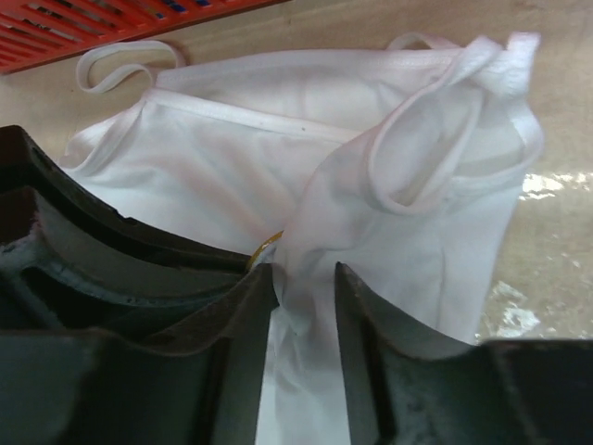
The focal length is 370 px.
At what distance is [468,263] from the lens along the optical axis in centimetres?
15.6

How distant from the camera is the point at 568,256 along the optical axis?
0.483 ft

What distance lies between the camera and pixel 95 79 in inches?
9.37

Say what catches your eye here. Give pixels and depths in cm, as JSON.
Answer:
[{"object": "shirt", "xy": [242, 139], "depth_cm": 19.2}, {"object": "brooch", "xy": [264, 247], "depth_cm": 16.7}]

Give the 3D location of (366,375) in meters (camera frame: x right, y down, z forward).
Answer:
(0.013, 0.030, 0.074)

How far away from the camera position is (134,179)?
20.9cm

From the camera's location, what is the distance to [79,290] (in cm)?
8.0

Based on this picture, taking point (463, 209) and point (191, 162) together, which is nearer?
point (463, 209)

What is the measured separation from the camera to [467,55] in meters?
0.140

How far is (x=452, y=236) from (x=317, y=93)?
0.313 feet

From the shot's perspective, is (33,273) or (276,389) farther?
(276,389)

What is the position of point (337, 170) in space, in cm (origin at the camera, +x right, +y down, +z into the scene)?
(1.4, -2.4, 15.2)

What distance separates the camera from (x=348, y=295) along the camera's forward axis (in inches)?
4.26

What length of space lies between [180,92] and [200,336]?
0.572ft

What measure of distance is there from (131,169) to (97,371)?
7.73 inches

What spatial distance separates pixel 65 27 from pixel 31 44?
0.122 ft

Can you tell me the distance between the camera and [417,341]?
0.071 m

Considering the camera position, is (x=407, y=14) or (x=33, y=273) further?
(x=407, y=14)
